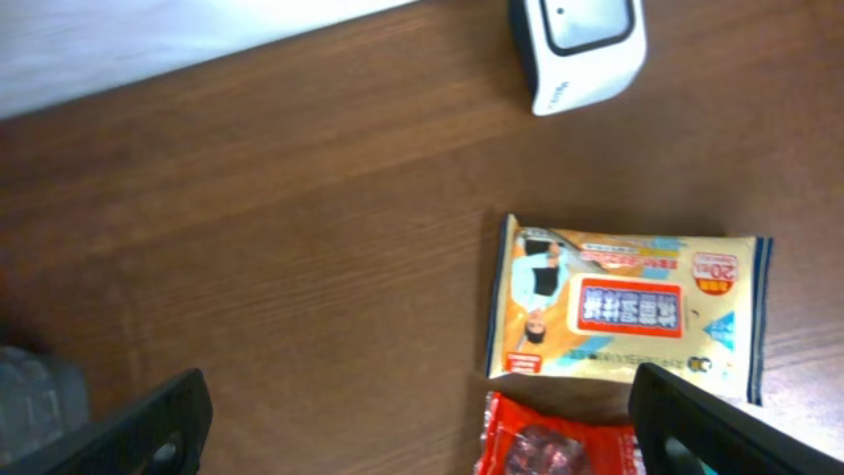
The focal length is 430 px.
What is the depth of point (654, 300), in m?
0.347
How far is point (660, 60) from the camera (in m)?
0.399
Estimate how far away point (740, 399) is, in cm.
35.1
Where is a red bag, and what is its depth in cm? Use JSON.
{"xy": [537, 443], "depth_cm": 33.6}
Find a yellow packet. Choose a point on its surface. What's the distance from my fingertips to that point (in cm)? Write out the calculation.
Where the fingertips would meet: at (419, 389), depth ≈ 9.5 cm
Yellow packet: at (613, 302), depth ≈ 34.7 cm
Forward = object depth - fingertip depth = 34.7 - 9.5 = 25.2 cm
Right of the fingertips ≈ 15.6 cm
Down from the fingertips ≈ 1.9 cm
Distance = √(forward² + right² + down²) = √(25.2² + 15.6² + 1.9²) = 29.7 cm
